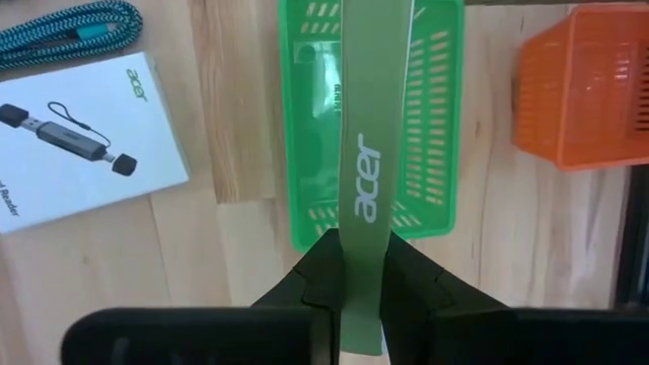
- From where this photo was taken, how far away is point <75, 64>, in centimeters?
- Its depth is about 20.1 centimeters.
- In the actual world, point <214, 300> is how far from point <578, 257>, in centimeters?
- I'd say 35.0 centimeters.
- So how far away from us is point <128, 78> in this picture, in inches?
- Depth: 7.8 inches.
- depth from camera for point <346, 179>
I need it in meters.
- 0.081 meters or so.
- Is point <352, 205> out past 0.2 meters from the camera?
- nope
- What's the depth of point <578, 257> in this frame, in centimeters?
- Approximately 33.2 centimeters.
